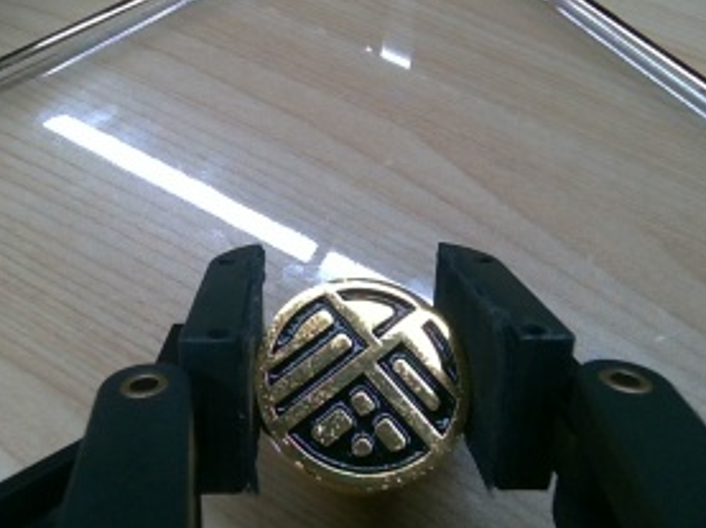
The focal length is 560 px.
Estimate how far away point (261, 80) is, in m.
0.15
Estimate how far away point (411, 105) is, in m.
0.15
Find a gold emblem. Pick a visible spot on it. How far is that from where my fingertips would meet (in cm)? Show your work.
Where the fingertips would meet: at (346, 282), depth: about 11.2 cm
Gold emblem: at (360, 388), depth: about 7.8 cm
Forward = object depth - fingertip depth = 7.8 - 11.2 = -3.4 cm
Right of the fingertips: about -0.1 cm
Down from the fingertips: about 1.3 cm
Distance = sqrt(forward^2 + right^2 + down^2) = sqrt((-3.4)^2 + (-0.1)^2 + 1.3^2) = 3.6 cm
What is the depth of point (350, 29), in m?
0.16
